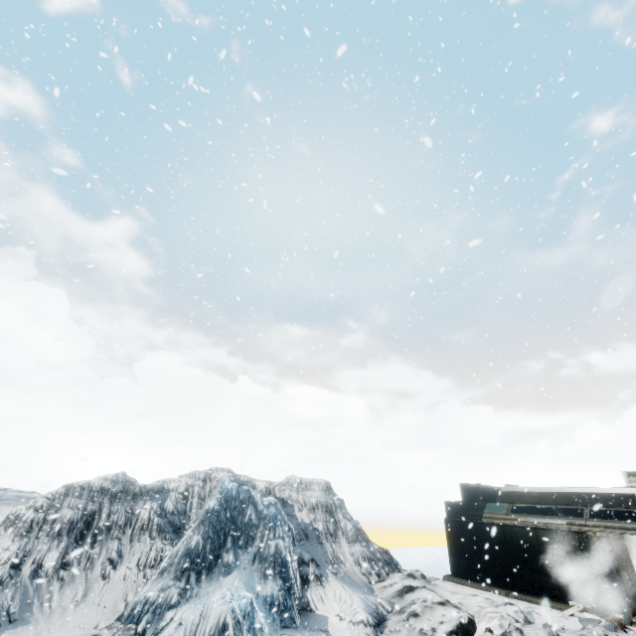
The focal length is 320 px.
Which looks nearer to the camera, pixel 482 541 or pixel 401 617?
pixel 401 617

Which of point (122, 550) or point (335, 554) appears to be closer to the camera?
point (122, 550)

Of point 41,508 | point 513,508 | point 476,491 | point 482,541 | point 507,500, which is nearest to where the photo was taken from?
point 41,508

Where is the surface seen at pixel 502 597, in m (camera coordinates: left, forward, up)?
(-8.56, 14.77, -12.99)

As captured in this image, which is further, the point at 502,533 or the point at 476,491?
the point at 476,491

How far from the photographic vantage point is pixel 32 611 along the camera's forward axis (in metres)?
11.7

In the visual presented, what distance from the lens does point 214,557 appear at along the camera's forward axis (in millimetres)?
14344

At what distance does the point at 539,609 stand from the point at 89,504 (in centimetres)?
2098

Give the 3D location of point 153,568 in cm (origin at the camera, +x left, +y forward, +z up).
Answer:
(751, 1452, -1146)

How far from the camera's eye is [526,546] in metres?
15.5

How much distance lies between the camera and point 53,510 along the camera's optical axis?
48.8ft

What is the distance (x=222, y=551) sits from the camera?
14742 mm

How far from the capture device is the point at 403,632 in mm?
12195

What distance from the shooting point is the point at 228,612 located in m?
10.3

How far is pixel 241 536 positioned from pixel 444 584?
35.6 ft

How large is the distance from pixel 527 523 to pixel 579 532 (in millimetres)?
2393

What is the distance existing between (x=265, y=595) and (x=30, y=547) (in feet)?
33.4

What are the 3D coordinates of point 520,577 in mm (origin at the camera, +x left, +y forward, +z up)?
(-9718, 15281, -12488)

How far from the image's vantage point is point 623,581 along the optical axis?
1241 cm

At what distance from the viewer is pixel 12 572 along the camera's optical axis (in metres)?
12.4

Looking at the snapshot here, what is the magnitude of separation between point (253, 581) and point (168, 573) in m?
3.61

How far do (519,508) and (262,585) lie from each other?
1842 cm

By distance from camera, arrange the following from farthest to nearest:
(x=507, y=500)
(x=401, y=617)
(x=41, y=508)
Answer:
(x=507, y=500)
(x=41, y=508)
(x=401, y=617)
